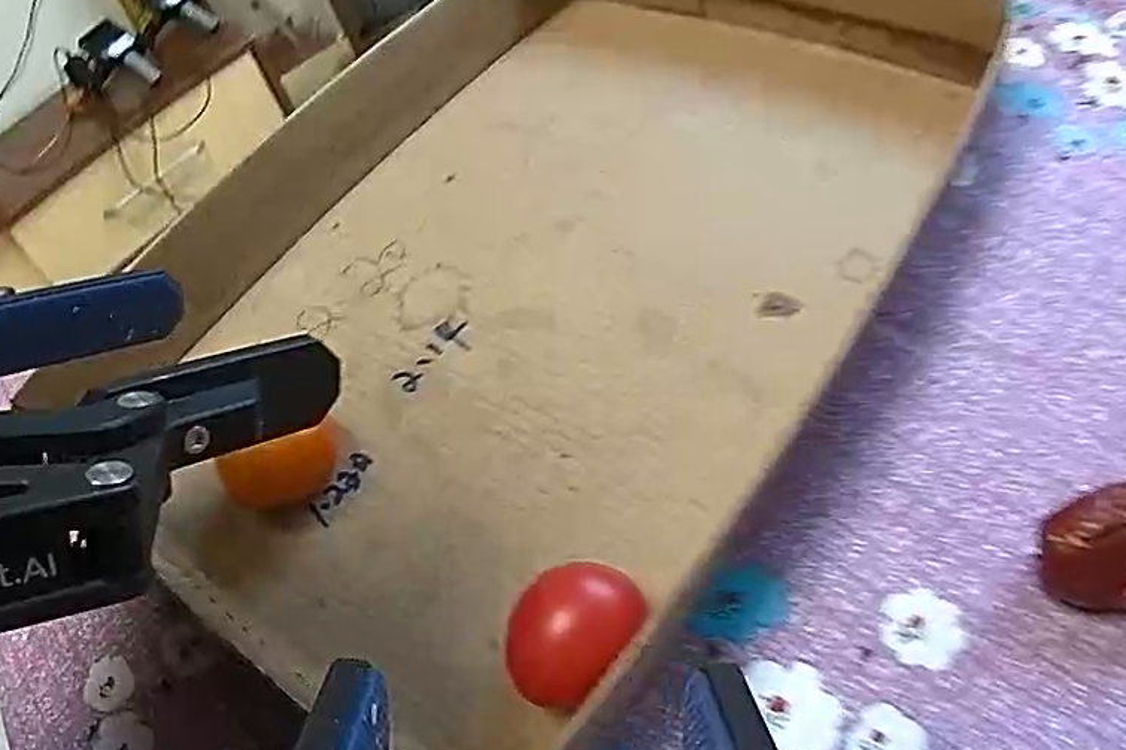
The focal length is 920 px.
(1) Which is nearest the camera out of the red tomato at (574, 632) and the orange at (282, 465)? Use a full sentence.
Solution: Comparing the red tomato at (574, 632) with the orange at (282, 465), the nearer to the camera is the red tomato.
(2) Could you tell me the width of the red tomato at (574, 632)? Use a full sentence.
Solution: The width across the red tomato at (574, 632) works out to 33 millimetres.
